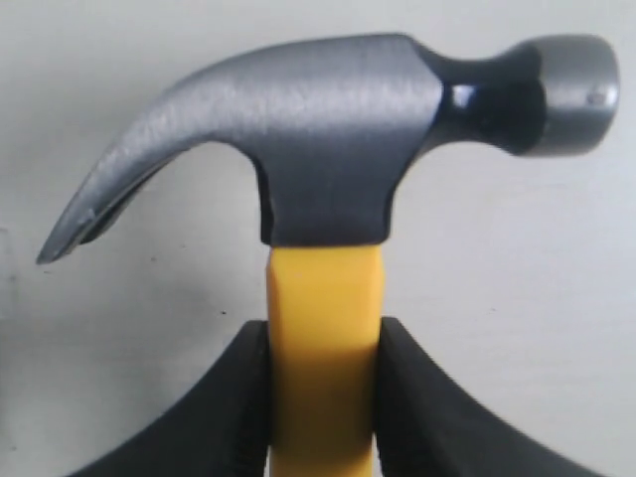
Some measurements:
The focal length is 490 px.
<question>depth from camera for pixel (490, 308)
In inches, please.</question>
<answer>6.3 inches</answer>
<question>depth from camera for pixel (566, 442)
In inches, please.</question>
<answer>6.6 inches</answer>
<question>depth from camera for pixel (306, 37)
In inches, please.</question>
<answer>5.7 inches</answer>
<question>depth from camera for pixel (503, 127)
In inches, please.</question>
<answer>3.4 inches</answer>
<question>depth from camera for pixel (126, 88)
In inches, please.</question>
<answer>5.8 inches</answer>
<question>depth from camera for pixel (391, 204)
In inches, please.</question>
<answer>3.5 inches</answer>
<question>distance from camera to pixel (16, 274) in inches?</question>
<answer>6.4 inches</answer>
